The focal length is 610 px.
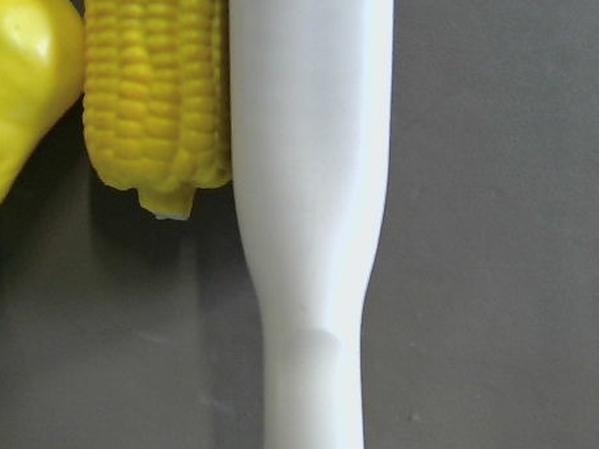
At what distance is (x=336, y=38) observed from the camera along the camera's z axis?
4.92 inches

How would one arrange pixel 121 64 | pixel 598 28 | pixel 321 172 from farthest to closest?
pixel 598 28, pixel 121 64, pixel 321 172

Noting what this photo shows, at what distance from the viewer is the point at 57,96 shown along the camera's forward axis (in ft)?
0.57

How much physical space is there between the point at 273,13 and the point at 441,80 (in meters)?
0.10

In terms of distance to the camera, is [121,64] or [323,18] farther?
[121,64]

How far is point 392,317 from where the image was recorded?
0.710ft

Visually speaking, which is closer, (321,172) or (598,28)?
(321,172)

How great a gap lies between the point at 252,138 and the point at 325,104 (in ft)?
0.06

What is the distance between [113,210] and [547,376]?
165mm

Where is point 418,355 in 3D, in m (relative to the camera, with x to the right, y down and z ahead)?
(0.042, 0.047, 0.218)

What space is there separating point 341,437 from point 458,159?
0.405 ft

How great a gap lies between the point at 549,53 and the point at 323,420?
0.15m

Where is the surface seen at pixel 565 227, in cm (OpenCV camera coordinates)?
(9.0, 0.1, 21.2)

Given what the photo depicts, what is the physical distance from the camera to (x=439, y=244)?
0.21m

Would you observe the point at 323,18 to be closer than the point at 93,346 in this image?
Yes

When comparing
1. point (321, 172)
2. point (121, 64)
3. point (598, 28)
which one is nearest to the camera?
point (321, 172)

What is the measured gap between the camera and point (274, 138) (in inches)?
4.90

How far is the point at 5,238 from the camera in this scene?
0.715 ft

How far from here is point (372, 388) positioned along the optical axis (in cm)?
21.9

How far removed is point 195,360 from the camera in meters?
0.22

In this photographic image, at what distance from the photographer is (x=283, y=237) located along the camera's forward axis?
0.12 meters

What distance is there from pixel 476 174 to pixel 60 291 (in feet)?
0.51

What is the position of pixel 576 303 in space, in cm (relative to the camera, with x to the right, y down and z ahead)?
(9.5, 2.7, 21.4)
